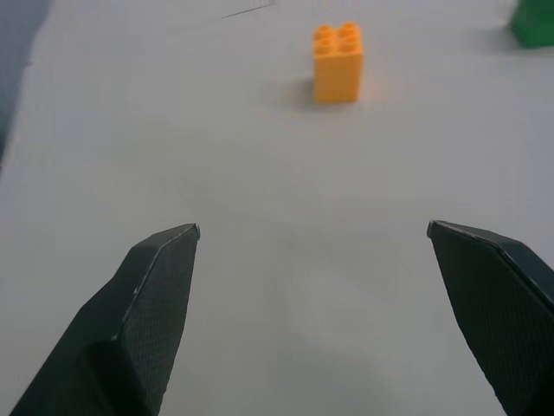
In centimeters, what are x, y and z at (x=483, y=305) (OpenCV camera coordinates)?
(4.5, 2.1, 7.4)

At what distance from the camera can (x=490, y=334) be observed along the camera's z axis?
0.234 feet

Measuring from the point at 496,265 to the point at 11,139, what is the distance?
0.372 m

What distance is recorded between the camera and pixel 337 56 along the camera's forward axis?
0.233 m

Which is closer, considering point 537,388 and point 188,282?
point 537,388

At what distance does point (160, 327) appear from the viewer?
0.227 ft

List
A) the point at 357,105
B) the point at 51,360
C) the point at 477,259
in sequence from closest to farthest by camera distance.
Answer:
the point at 51,360 → the point at 477,259 → the point at 357,105

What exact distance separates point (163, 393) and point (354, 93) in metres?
0.228

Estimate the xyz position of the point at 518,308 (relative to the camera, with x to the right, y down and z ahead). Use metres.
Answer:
(0.046, 0.019, 0.064)

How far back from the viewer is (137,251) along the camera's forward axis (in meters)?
0.073

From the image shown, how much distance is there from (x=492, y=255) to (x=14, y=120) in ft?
1.287

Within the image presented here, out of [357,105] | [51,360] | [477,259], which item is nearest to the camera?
[51,360]

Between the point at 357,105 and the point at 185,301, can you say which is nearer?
the point at 185,301

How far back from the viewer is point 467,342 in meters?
0.079

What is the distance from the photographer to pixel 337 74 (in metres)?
0.241

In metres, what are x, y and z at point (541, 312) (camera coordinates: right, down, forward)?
(0.047, 0.018, 0.060)

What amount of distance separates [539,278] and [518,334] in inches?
0.45

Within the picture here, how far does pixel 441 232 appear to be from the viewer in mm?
96

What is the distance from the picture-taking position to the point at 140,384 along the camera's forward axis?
6.0 centimetres

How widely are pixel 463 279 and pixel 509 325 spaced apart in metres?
0.017

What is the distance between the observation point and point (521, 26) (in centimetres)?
25.8

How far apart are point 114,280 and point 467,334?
0.079 meters

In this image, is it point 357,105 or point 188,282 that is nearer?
point 188,282
